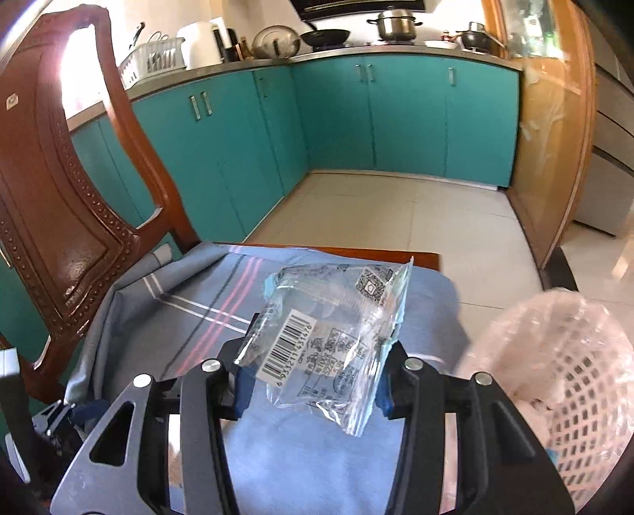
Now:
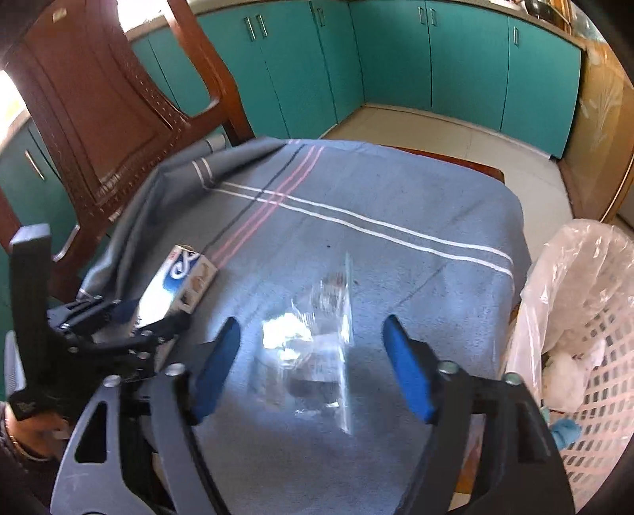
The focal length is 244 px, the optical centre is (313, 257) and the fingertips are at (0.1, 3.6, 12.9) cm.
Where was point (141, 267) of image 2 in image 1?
[112, 378]
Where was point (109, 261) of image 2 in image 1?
[84, 376]
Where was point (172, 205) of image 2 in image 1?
[131, 321]
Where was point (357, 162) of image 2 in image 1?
[292, 276]
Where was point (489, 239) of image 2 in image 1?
[419, 346]
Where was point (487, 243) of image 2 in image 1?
[416, 349]
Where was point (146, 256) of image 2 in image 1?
[115, 371]
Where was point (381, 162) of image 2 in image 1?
[316, 272]
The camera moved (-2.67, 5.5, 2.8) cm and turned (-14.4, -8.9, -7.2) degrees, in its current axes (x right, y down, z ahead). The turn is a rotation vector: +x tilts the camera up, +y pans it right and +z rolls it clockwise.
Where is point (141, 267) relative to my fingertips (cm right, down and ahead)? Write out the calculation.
In image 1: (112, 378)
Lens distortion: too large to triangulate
Estimated depth ≈ 25.5 cm
Right of the camera ≈ -21.9 cm
Down from the camera ≈ 1.3 cm
Offset = (right, down, depth) - fingertips = (-21.9, 1.3, 25.5) - (0.1, 3.6, 12.9) = (-22.0, -2.3, 12.6) cm
Between the fingers? no
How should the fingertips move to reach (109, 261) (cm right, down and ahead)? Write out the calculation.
In image 1: (84, 376)
Lens distortion: too large to triangulate
Estimated depth ≈ 20.3 cm
Right of the camera ≈ -22.9 cm
Down from the camera ≈ 0.5 cm
Offset = (right, down, depth) - fingertips = (-22.9, 0.5, 20.3) - (0.1, 3.6, 12.9) = (-23.0, -3.1, 7.4) cm
Between the fingers? no
